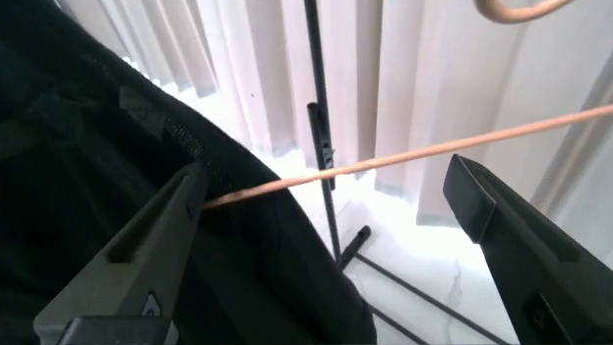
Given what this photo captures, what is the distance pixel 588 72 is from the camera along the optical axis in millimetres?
661

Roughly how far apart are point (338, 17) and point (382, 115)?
0.353 m

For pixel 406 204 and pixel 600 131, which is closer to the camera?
pixel 600 131

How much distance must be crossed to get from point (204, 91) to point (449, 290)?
1.743 meters

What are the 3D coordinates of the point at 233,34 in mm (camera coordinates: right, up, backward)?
(-297, 563, -1298)

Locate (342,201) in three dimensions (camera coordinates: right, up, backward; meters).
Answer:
(0.156, -0.126, -1.375)

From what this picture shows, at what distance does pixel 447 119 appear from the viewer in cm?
94.5

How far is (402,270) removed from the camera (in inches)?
44.96

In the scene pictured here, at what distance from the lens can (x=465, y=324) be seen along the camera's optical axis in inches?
39.03

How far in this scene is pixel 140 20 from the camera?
74.31 inches

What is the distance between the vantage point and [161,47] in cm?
195.8

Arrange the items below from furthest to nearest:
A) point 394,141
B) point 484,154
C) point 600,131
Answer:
point 394,141
point 484,154
point 600,131

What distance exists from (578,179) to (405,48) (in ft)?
1.835

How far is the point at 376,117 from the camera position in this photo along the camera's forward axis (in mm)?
1162

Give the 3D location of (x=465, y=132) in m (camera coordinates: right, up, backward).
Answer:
(0.465, 0.118, -0.932)

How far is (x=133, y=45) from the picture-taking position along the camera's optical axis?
2.153 metres

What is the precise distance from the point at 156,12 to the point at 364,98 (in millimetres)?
1348

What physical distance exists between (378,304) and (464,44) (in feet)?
2.713

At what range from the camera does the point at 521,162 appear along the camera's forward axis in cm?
87.6

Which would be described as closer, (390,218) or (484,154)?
(484,154)

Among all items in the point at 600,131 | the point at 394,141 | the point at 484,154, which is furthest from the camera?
the point at 394,141

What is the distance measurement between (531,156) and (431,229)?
46.3 cm
